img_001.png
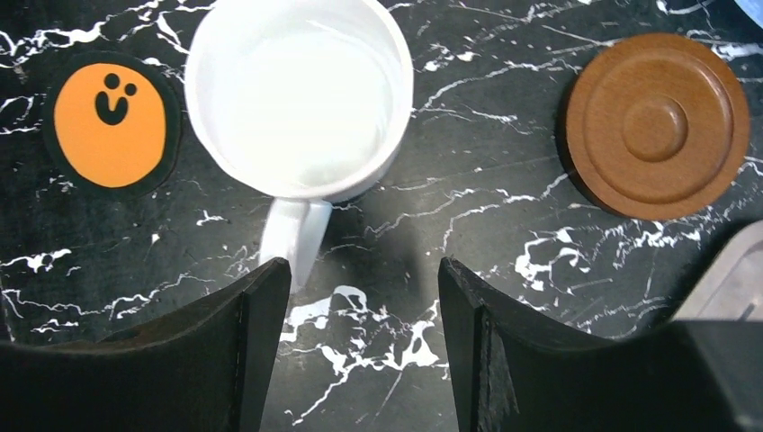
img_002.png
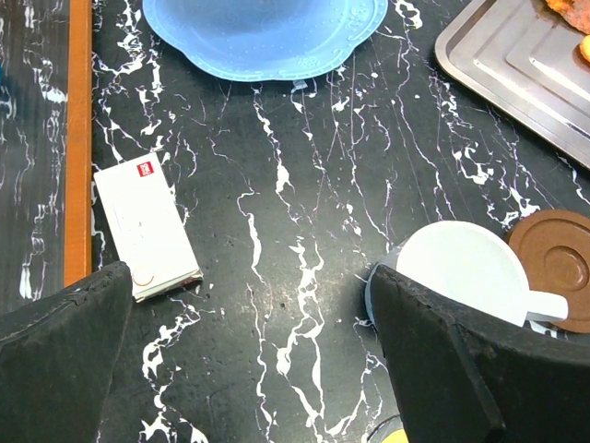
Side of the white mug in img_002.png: right.
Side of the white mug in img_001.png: left.
